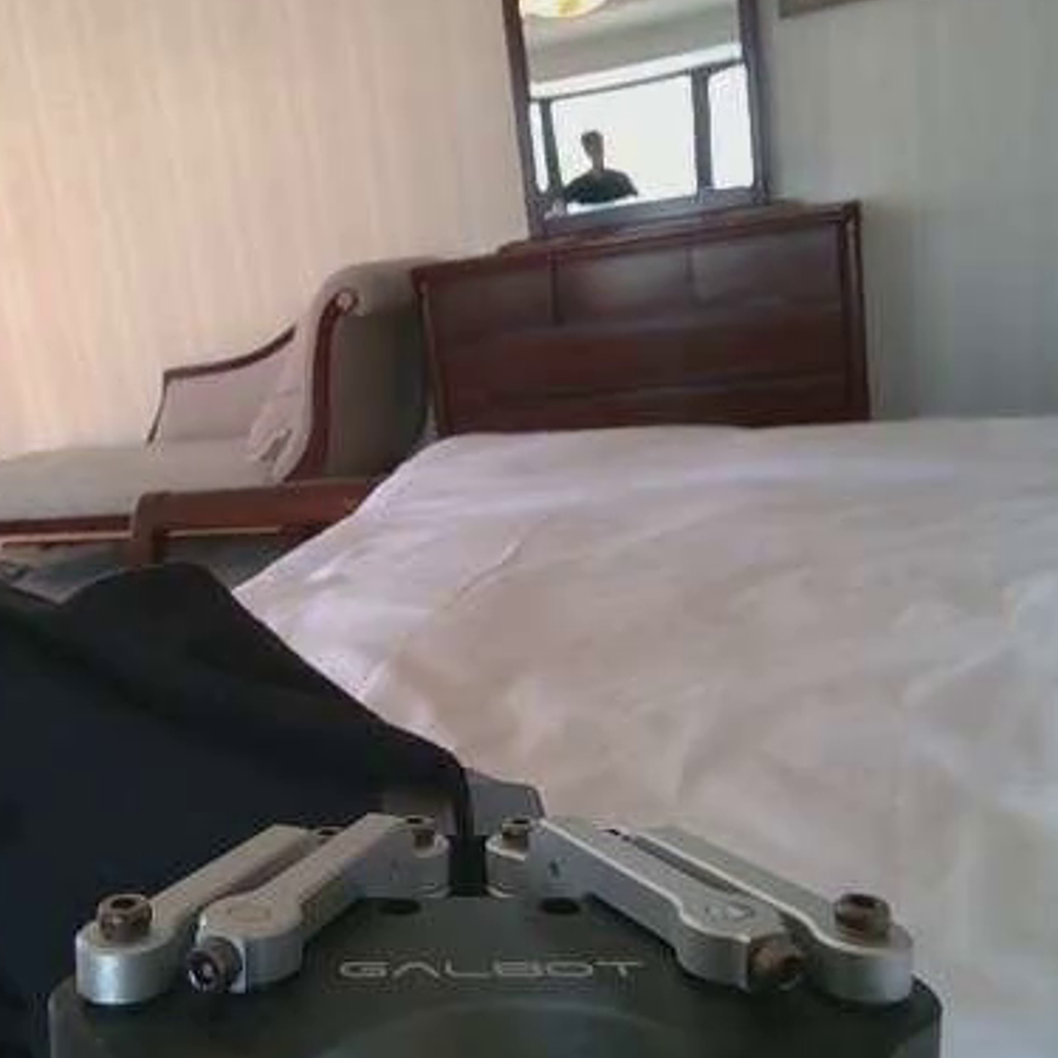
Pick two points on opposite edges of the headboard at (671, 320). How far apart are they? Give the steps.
Real size ≈ 112.0 cm
Edges: (427, 333), (861, 311)
Apparent size = √((861 - 427)² + (333 - 311)²) = 435 px
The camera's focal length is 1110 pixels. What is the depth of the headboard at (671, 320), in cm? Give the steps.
Distance from the camera = focal length · real size / apparent size = 1110 · 112.0 / 435 = 285.8 cm
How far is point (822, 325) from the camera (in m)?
2.687
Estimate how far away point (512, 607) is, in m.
0.835
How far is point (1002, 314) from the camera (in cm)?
293.9
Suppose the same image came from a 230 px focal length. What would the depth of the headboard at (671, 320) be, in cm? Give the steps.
Distance from the camera = focal length · real size / apparent size = 230 · 112.0 / 435 = 59.2 cm
